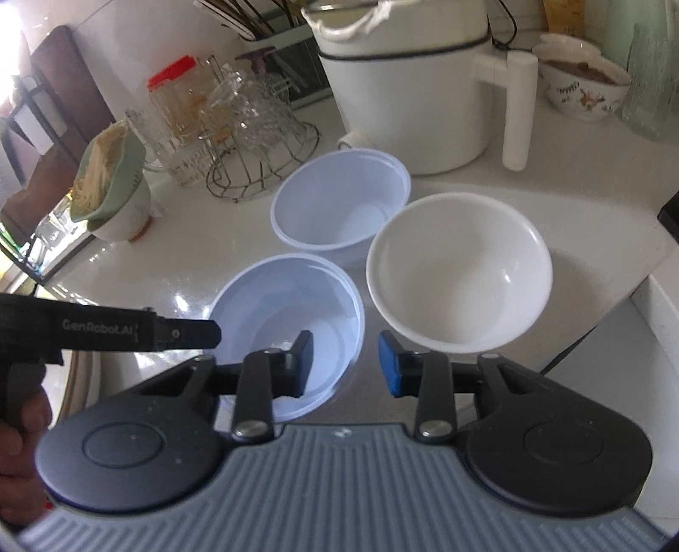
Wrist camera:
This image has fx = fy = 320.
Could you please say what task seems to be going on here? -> Handling bowls on a kitchen counter
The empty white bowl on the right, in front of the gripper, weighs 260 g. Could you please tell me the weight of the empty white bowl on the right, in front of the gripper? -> 260 g
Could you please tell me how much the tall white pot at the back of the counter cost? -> I'm sorry, but I can't tell its price from the photo.
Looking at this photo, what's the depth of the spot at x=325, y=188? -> 29.6 centimeters
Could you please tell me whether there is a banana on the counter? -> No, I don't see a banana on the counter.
